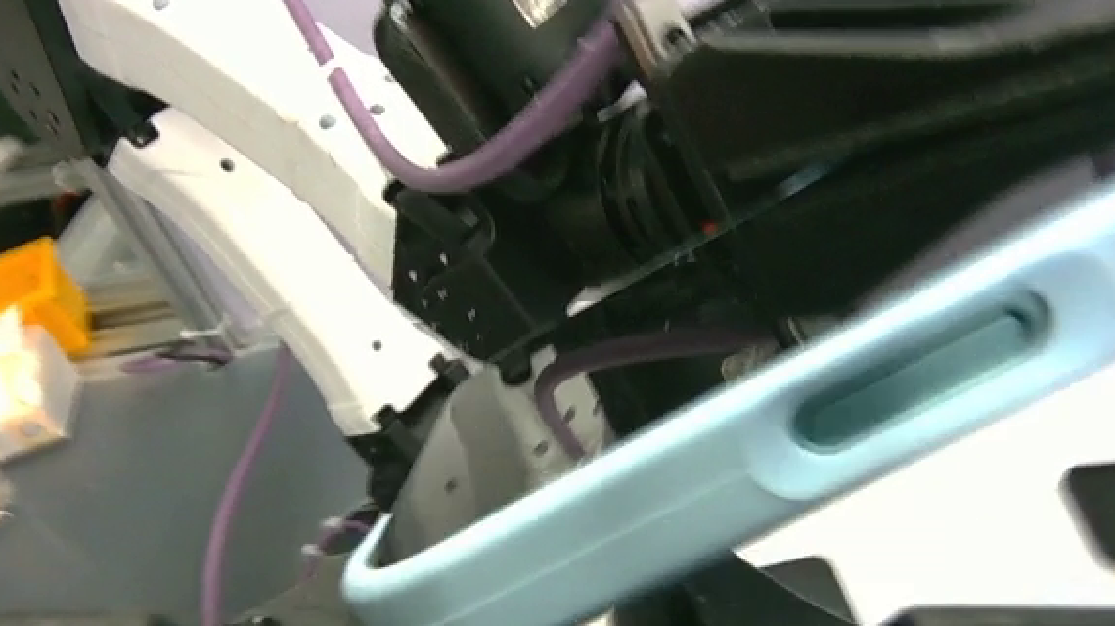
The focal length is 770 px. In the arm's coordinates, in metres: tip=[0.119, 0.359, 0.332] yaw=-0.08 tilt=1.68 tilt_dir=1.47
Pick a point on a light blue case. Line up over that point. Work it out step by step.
Light blue case: at (1088, 286)
Going straight down, the gripper lands: below the image
Error right in the image ≈ 0.052 m
Error up in the image ≈ -0.055 m (measured parallel to the ground, though from here the point appears above the landing spot)
Image right, in the arm's axes = (cos(yaw), sin(yaw)) = (cos(-0.08), sin(-0.08)) = (0.997, -0.080)
Image up, in the arm's axes = (-sin(yaw), cos(yaw)) = (0.080, 0.997)
Move = error right · image right + error up · image up = 0.052 · (0.997, -0.080) + (-0.055) · (0.080, 0.997) = (0.047, -0.059) m
Target = tip + move = (0.119, 0.359) + (0.047, -0.059) = (0.166, 0.300) m
Length of the move = √(0.047² + (-0.059)²) = 0.075 m
Lined up to begin with (within 0.02 m)? 0.075 ≥ 0.02, so no
